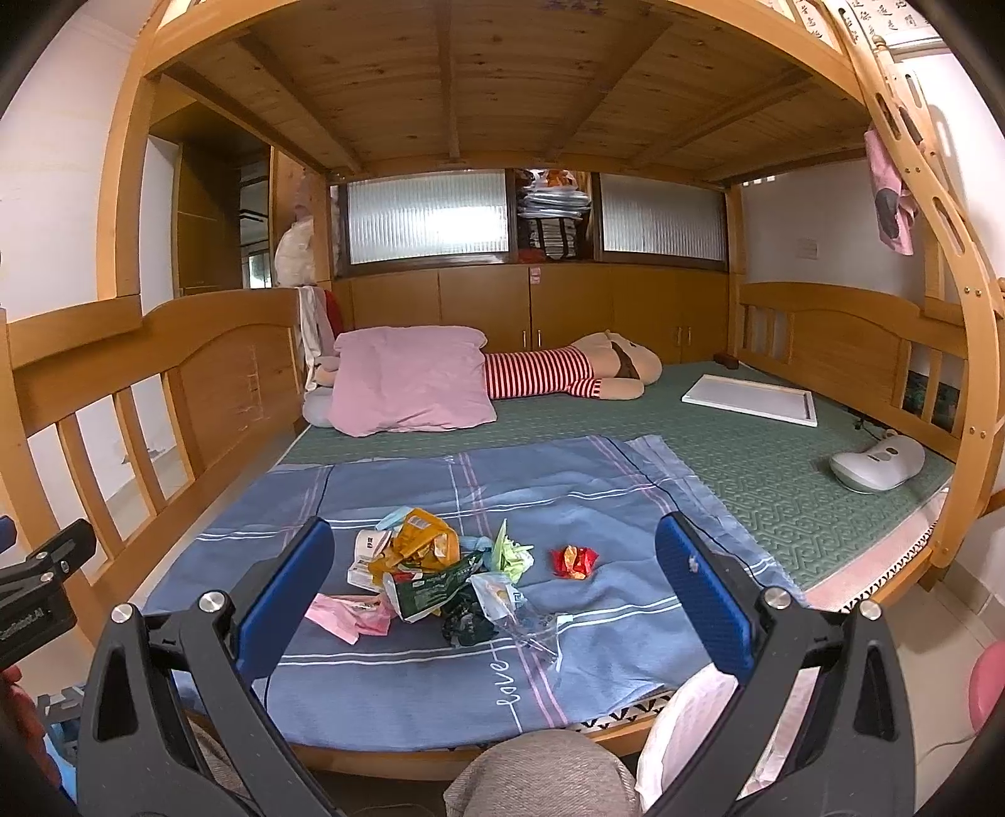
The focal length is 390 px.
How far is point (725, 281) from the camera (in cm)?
166.7
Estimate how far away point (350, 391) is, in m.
1.089
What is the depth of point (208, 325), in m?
0.670
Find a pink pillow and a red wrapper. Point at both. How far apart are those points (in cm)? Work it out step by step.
Pink pillow: pixel (416, 378), depth ≈ 116.1 cm
Red wrapper: pixel (573, 563), depth ≈ 52.0 cm
Offset across the image ≈ 47.4 cm
Depth offset = 116.1 - 52.0 = 64.1 cm
Straight-line distance = √(offset across the image² + depth offset²) = √(47.4² + 64.1²) = 79.7 cm
